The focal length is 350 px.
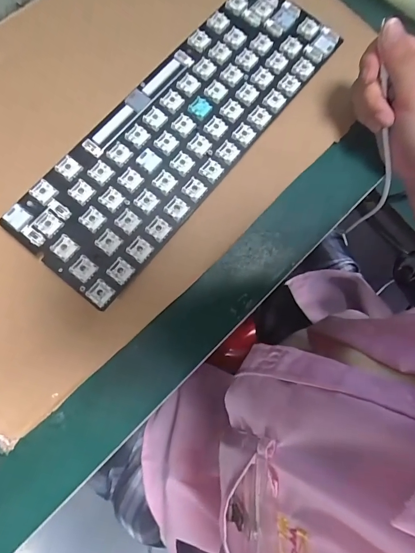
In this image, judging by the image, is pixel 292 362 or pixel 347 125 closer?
pixel 292 362

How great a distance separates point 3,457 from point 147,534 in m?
0.272

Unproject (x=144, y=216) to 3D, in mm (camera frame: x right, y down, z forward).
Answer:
(-44, -42, 243)

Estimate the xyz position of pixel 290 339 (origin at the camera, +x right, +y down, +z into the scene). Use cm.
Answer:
(9.7, 7.3, 41.7)

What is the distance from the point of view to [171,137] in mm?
250

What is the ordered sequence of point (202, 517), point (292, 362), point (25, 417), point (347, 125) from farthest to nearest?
point (202, 517)
point (347, 125)
point (292, 362)
point (25, 417)

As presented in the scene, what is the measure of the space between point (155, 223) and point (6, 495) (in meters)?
0.193

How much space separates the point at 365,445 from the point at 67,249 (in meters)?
0.204

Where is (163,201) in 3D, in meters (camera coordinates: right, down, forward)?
(-0.031, -0.053, 0.245)

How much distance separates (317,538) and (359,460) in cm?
4.0

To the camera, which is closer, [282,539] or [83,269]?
[282,539]

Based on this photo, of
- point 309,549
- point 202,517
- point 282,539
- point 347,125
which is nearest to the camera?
point 309,549

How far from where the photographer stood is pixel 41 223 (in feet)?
0.769

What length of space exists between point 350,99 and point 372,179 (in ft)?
0.228

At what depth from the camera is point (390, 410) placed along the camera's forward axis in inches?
7.51

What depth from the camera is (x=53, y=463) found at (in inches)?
9.06

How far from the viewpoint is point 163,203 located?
0.245 meters

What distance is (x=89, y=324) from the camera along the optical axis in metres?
0.239

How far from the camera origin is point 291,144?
0.912ft

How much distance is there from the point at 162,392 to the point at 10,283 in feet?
0.405

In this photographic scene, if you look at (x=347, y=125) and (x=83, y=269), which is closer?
(x=83, y=269)

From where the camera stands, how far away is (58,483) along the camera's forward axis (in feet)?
0.748

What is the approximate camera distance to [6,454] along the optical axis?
0.753 feet
